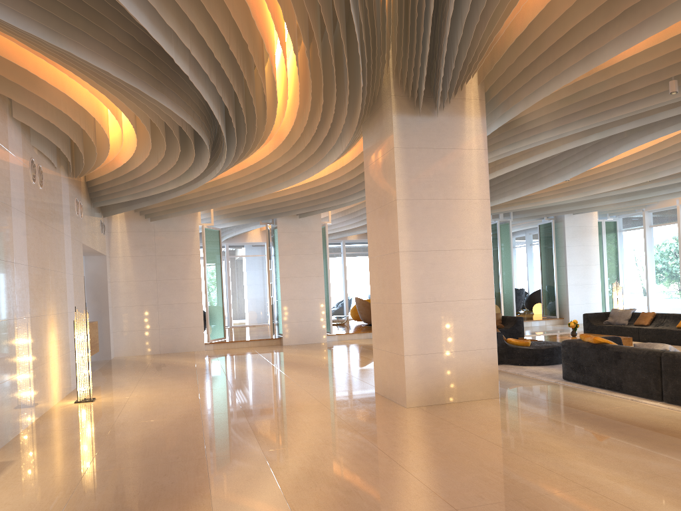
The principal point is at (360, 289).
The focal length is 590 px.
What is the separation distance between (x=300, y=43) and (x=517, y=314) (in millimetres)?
16249

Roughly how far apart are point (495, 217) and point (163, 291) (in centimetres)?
1075

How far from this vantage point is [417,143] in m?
7.15

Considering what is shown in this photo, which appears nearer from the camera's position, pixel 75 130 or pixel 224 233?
pixel 75 130

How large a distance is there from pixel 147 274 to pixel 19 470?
10870 mm

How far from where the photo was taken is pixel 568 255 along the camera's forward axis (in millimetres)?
18877

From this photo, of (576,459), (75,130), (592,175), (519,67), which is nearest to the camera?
(576,459)

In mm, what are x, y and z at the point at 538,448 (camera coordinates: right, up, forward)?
(1537, -1373, 5108)

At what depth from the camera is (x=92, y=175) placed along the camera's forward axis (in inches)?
466

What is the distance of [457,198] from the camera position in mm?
7294

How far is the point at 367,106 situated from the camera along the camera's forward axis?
7210 millimetres

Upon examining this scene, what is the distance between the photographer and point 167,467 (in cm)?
507

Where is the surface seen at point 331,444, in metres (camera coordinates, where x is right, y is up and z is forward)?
(-0.28, -1.46, 5.55)

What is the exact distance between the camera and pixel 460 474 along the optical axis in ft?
14.7

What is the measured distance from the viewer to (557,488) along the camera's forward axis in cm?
409

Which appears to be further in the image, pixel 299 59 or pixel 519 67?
pixel 299 59

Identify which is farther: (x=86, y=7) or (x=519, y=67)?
(x=519, y=67)

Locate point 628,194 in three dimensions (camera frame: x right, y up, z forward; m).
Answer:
(7.22, 2.56, 15.91)

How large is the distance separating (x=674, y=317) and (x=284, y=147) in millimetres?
9025

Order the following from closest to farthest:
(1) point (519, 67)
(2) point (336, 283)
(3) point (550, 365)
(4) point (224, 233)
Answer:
(1) point (519, 67) < (3) point (550, 365) < (4) point (224, 233) < (2) point (336, 283)

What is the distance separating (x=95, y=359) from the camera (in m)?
14.6

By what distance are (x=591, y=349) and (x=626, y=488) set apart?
154 inches

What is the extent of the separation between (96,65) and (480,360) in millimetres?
5227
